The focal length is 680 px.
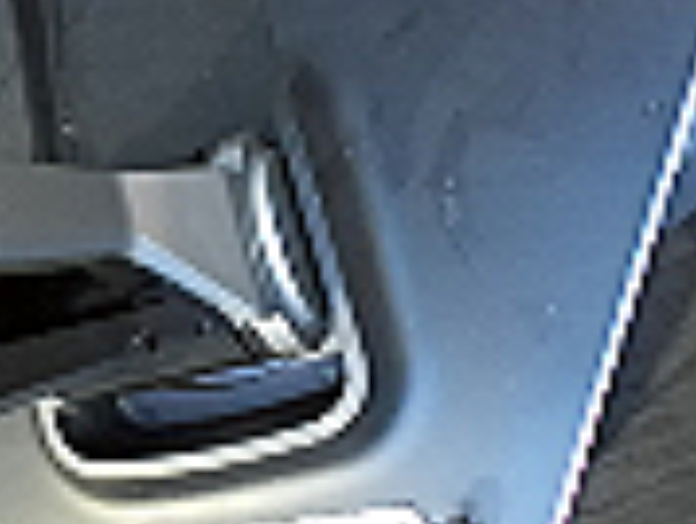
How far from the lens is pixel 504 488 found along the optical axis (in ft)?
1.262

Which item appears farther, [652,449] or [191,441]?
[652,449]

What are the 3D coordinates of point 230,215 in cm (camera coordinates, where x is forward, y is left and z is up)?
(34.4, 6.0, 2.4)

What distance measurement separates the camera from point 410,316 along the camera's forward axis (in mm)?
398

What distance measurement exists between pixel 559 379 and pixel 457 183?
0.118 metres

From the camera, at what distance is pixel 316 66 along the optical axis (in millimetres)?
431

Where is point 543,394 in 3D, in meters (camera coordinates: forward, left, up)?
(0.382, -0.100, -0.070)

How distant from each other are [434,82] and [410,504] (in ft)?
0.794

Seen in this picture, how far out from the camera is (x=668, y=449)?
70.2cm

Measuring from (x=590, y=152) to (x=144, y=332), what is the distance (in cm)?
25.7

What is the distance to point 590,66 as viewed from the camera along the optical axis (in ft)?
1.295

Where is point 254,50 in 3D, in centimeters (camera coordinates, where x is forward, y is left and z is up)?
(45.2, 6.3, 14.2)

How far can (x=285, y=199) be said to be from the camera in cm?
38.9

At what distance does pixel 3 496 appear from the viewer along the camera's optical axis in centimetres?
45.7

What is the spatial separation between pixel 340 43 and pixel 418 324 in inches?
7.08

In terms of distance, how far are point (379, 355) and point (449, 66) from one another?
0.567ft

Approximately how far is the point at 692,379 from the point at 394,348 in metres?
0.416

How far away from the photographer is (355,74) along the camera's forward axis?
1.388 feet

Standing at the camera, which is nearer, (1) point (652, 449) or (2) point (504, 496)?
(2) point (504, 496)

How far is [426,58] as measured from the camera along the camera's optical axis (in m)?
0.414
